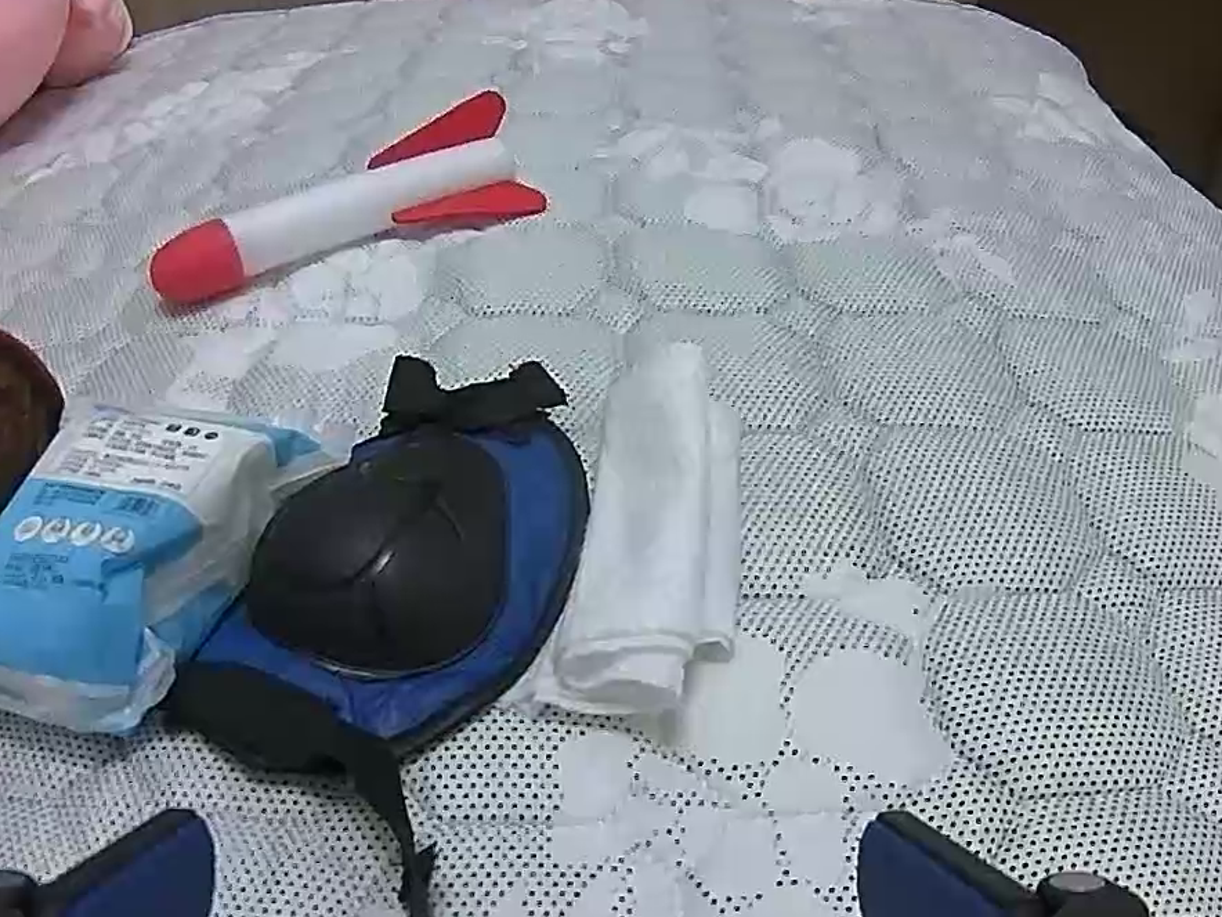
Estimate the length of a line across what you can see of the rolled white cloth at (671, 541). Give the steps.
Physical size ≈ 4.1 cm
Endpoints: (589, 517), (739, 561)
Size in the image = √((739 − 589)² + (561 − 517)²) = 156 px
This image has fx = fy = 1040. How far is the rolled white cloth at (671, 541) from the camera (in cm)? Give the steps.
Depth = focal length × physical size / size in the image = 1040 × 4.1 / 156 = 27.3 cm
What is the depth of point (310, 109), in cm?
57.2
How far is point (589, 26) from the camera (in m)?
0.65
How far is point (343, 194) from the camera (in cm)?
41.2
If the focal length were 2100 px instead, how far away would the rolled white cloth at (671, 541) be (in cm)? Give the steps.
Depth = focal length × physical size / size in the image = 2100 × 4.1 / 156 = 55.2 cm
